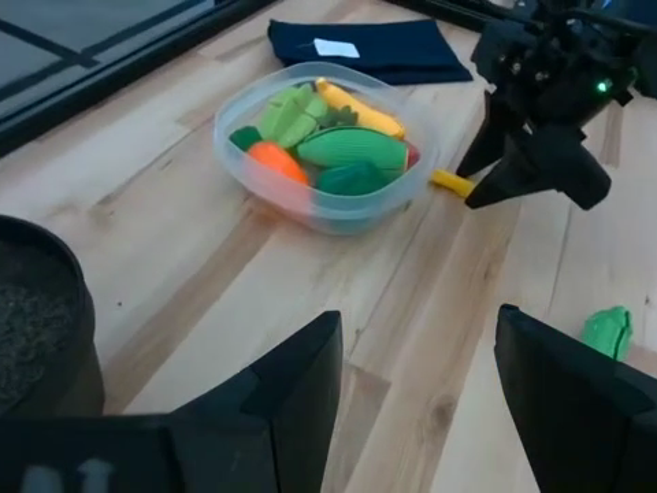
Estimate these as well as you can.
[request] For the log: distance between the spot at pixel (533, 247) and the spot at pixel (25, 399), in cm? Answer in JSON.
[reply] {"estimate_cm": 35.2}
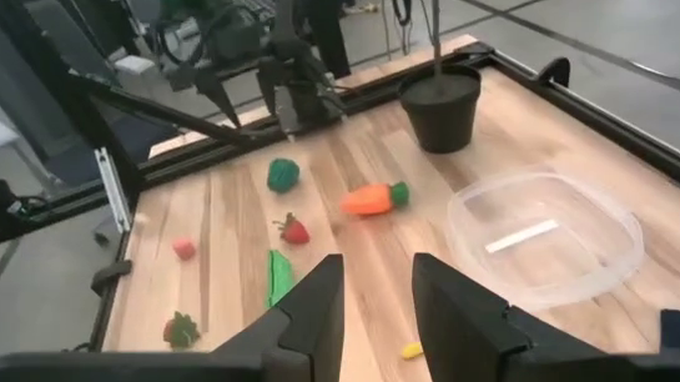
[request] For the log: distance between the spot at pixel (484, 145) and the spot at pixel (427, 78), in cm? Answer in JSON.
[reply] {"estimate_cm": 14.0}
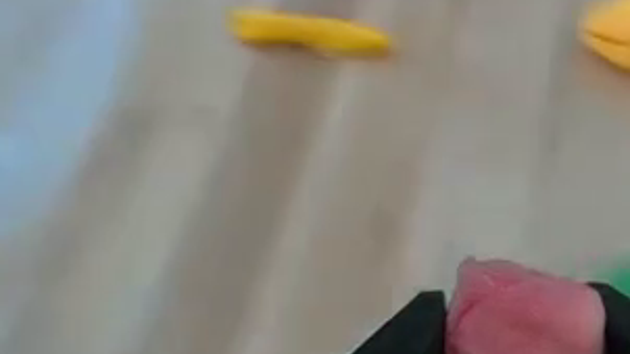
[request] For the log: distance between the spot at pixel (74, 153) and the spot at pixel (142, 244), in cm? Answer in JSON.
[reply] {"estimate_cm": 5.3}
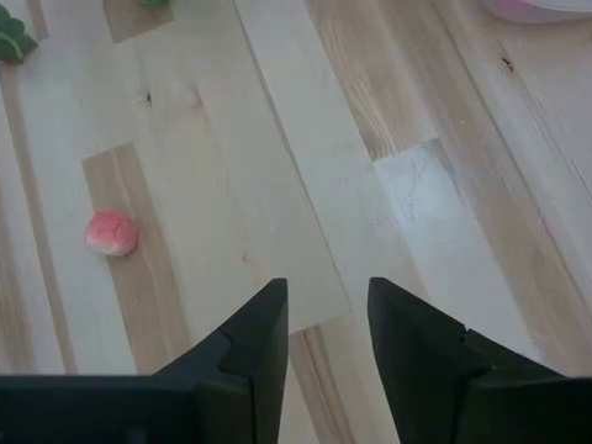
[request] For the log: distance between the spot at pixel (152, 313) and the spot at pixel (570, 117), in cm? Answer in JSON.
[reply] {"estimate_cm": 28.0}
